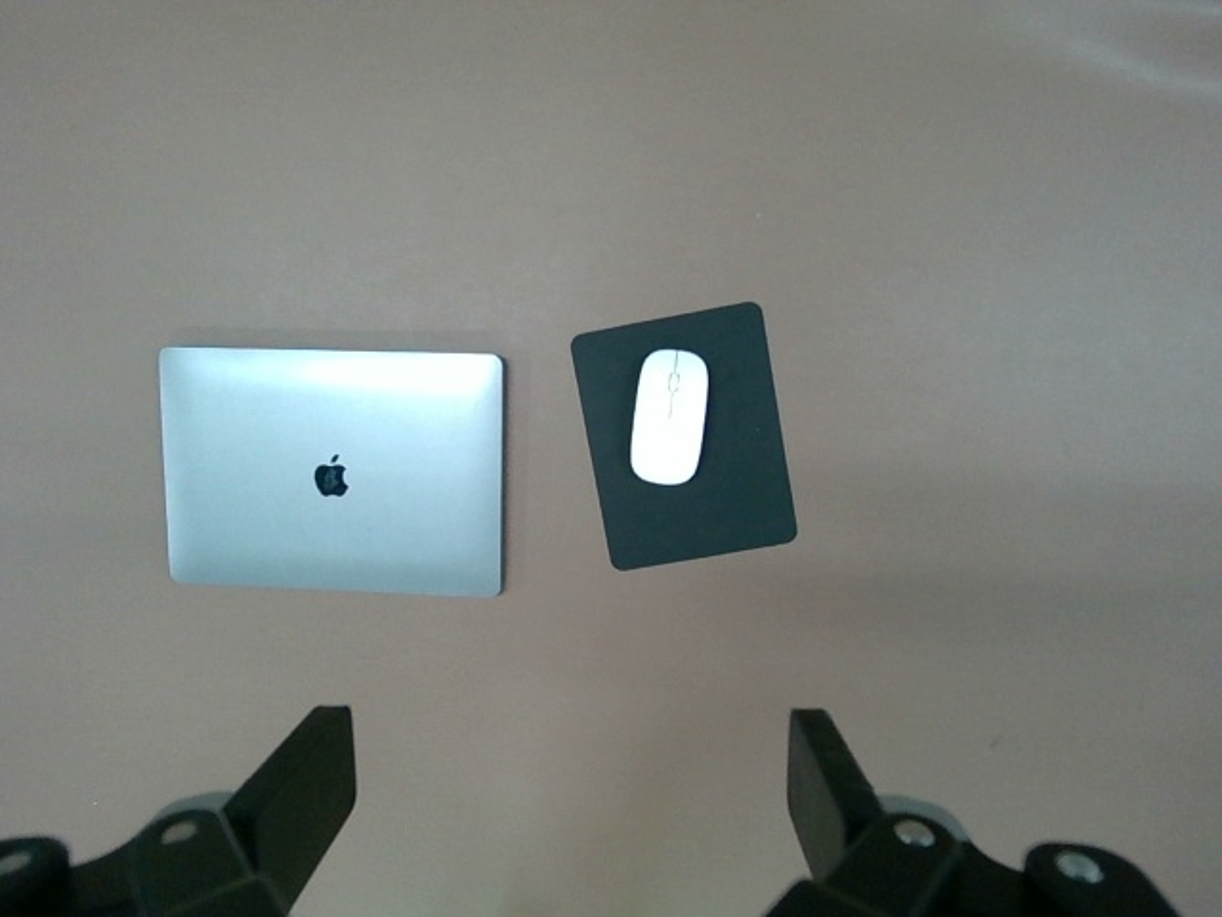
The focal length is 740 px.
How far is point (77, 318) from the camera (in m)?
0.646
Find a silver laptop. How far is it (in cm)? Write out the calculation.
Pixel: (329, 469)
Edge pixels: (164, 468), (500, 475)
Apparent size = sqrt((500 - 164)**2 + (475 - 468)**2) = 336 px
Actual size ~ 30.3 cm
Distance from the camera = focal length * actual size / apparent size = 740 * 30.3 / 336 = 66.7 cm
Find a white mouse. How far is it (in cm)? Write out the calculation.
Pixel: (673, 390)
Edge pixels: (662, 484), (677, 349)
Apparent size = sqrt((677 - 662)**2 + (484 - 349)**2) = 136 px
Actual size ~ 11.2 cm
Distance from the camera = focal length * actual size / apparent size = 740 * 11.2 / 136 = 60.9 cm
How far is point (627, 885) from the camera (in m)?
0.685
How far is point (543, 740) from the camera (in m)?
0.672
